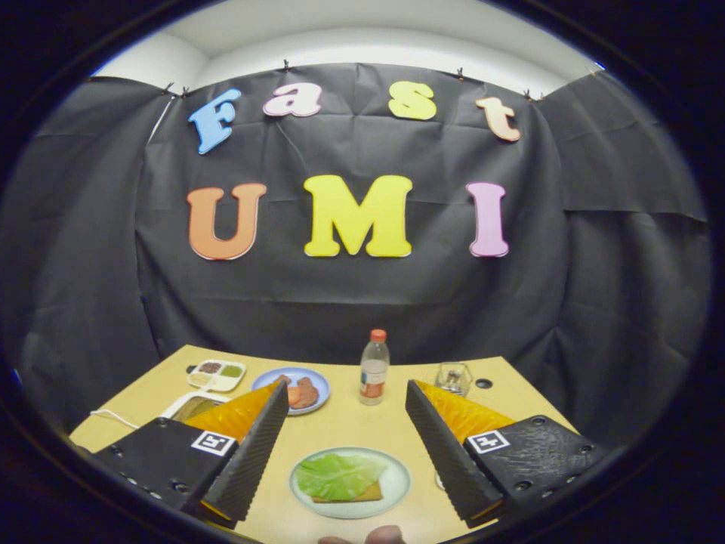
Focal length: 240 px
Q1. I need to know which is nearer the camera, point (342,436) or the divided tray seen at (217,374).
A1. point (342,436)

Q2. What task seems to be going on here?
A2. Someone seems to be putting together a sandwich on a plate using grippers.

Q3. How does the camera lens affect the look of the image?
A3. Fisheye distortion with dark, rounded edges.

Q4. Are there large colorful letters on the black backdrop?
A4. Yes, colorful letters are fixed to the black cloth.

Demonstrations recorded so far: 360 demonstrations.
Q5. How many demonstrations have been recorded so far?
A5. So far, 360 demonstrations have been recorded.

